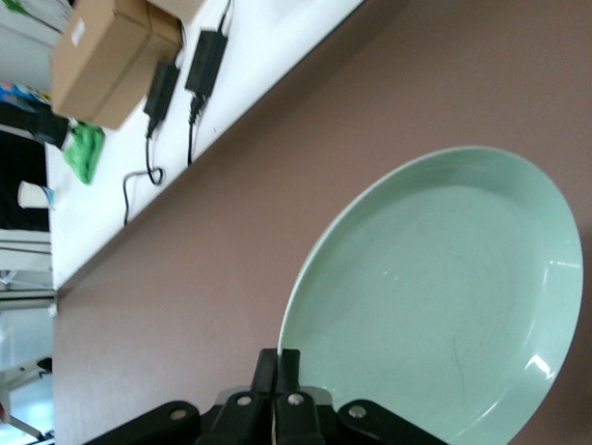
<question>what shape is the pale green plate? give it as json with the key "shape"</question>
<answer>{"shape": "oval"}</answer>
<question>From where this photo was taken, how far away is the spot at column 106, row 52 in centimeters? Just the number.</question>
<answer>67.8</answer>
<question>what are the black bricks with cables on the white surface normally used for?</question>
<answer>they're normally used to supply power to electronic devices.</answer>
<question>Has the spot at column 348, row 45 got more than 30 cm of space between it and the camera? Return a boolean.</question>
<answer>true</answer>
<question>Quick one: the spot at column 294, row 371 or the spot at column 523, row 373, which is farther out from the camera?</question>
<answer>spot at column 523, row 373</answer>
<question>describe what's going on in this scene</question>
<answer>a black gripper is at the edge of a pale green plate over a brown surface. next to that is a white surface with a brown cardboard box, black power adapters with cables and something bright green on it.</answer>
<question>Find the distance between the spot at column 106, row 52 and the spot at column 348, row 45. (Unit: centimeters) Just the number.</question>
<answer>47.2</answer>
